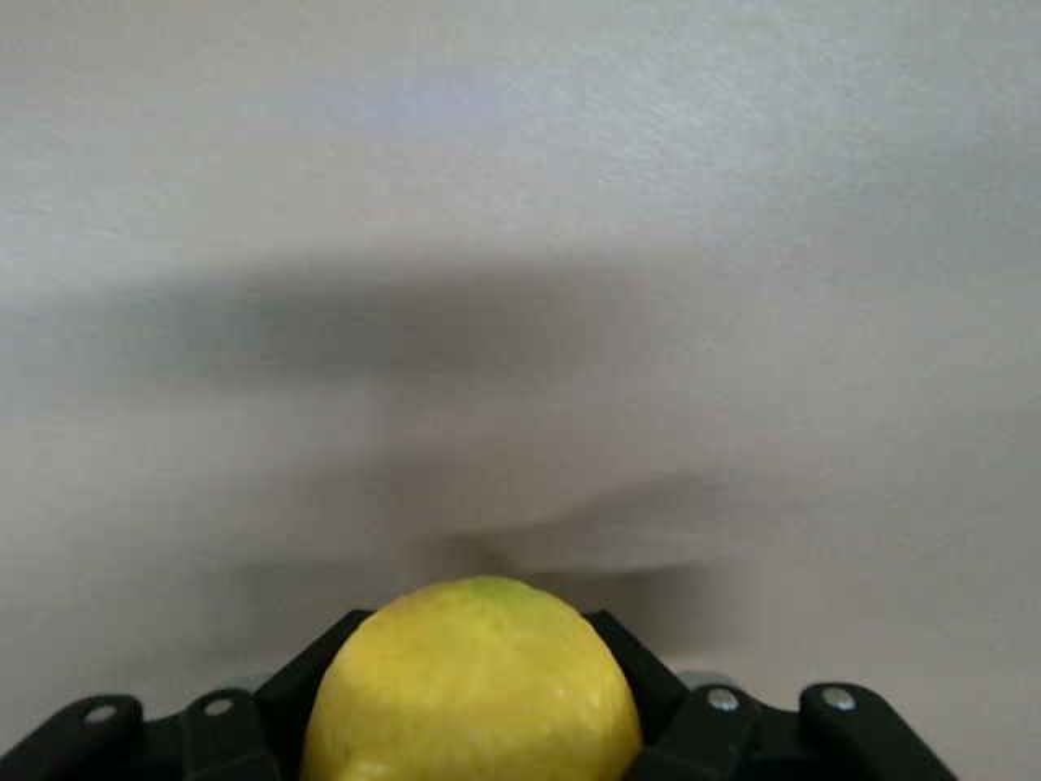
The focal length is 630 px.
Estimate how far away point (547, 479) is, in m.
0.160
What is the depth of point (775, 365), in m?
0.151
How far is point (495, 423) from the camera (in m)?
0.157
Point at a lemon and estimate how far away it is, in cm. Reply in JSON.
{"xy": [472, 710], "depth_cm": 10.4}
